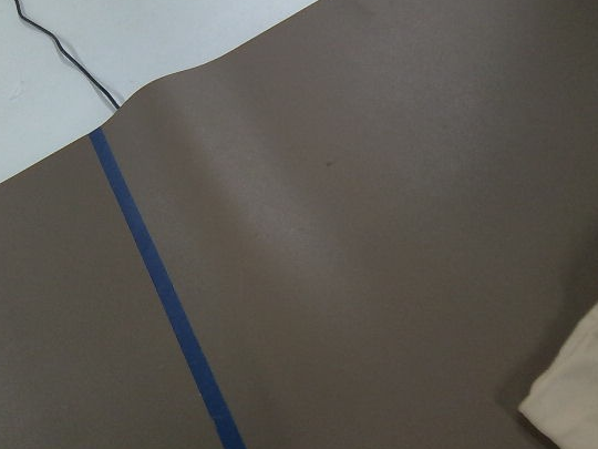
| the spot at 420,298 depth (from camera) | 27.1 cm |
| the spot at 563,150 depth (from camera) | 29.1 cm |
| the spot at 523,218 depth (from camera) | 27.9 cm |
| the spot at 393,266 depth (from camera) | 28.1 cm |
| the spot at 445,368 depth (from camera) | 25.6 cm |
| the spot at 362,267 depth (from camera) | 28.4 cm |
